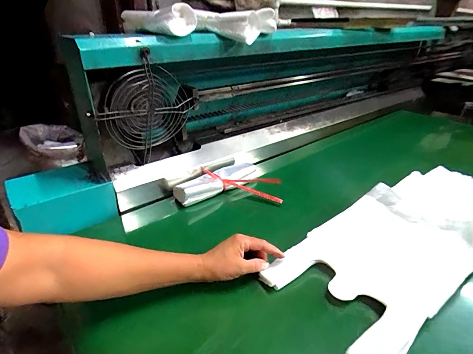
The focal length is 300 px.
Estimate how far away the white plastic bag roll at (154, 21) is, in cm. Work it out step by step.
Opposite edges: (123, 28), (196, 17)
Real size ~ 15.2 cm
Size in the image = sqrt((196 - 123)**2 + (28 - 17)**2) = 74 px
Distance = focal length * real size / size in the image = 300 * 15.2 / 74 = 61.6 cm
